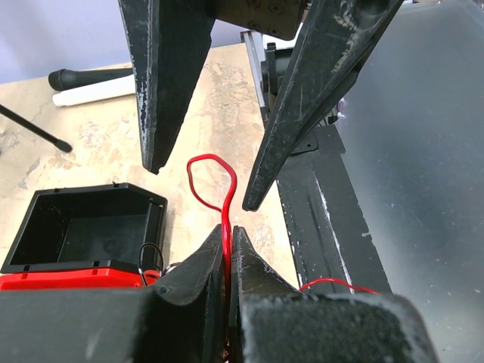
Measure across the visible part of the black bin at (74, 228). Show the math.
Actual size ≈ 18.5 cm
Edges: (20, 228), (163, 227)
Apparent size = sqrt((163 - 20)^2 + (228 - 227)^2) = 143 px
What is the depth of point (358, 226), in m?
0.418
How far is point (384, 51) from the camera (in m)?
0.618
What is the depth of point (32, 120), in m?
0.624
